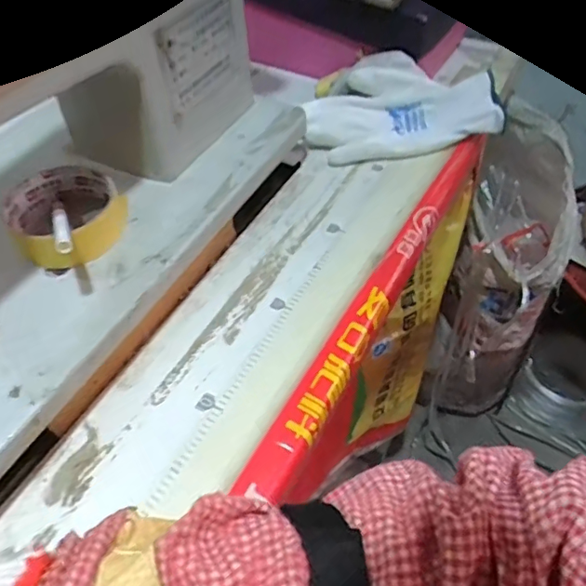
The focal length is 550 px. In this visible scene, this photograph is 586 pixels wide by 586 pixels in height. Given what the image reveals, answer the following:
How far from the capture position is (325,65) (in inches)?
26.26

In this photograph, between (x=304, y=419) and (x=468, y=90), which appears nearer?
(x=304, y=419)

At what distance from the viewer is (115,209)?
1.316 ft

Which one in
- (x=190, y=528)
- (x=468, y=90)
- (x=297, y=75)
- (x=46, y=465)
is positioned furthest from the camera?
(x=297, y=75)

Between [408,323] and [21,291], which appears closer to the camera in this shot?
[21,291]

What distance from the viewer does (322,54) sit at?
2.214ft

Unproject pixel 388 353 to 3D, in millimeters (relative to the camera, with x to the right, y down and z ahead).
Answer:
(124, 79, 716)

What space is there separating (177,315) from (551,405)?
3.355 feet

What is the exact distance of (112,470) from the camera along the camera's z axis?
35.4 cm

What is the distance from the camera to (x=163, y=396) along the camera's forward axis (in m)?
0.389

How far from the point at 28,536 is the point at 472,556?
26.2 cm

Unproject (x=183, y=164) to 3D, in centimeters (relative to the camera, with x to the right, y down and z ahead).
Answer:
(-9.2, -10.8, 46.5)

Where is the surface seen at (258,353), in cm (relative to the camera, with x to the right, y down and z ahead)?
(-2.6, 4.5, 41.0)

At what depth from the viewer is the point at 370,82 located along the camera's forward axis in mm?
570

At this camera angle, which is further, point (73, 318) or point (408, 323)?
point (408, 323)

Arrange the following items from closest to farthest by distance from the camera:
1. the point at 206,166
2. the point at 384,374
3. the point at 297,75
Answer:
the point at 206,166 → the point at 297,75 → the point at 384,374

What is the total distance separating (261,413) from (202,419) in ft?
0.135

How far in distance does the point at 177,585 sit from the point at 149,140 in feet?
1.094

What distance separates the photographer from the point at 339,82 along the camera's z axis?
1.988 ft

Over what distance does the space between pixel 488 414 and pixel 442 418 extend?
0.101 meters

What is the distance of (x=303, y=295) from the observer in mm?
449

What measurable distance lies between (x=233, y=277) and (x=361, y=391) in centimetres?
30.9

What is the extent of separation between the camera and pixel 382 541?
0.677 feet
